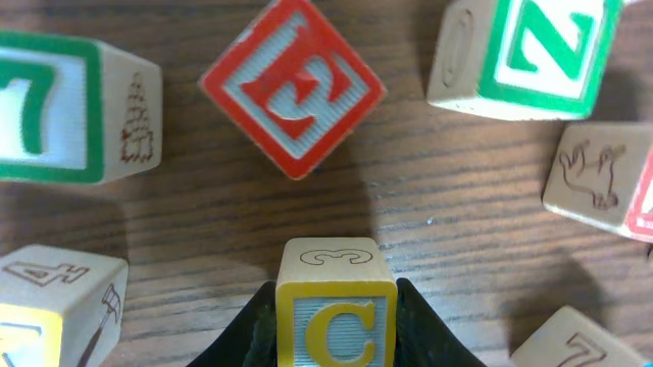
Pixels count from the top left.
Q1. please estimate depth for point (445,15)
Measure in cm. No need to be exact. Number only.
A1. 10

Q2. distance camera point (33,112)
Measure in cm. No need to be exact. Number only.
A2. 7

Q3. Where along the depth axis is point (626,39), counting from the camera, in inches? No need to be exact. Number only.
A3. 4

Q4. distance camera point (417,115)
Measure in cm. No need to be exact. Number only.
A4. 10

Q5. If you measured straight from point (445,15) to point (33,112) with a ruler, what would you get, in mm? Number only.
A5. 106

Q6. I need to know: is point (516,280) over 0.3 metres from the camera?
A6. No

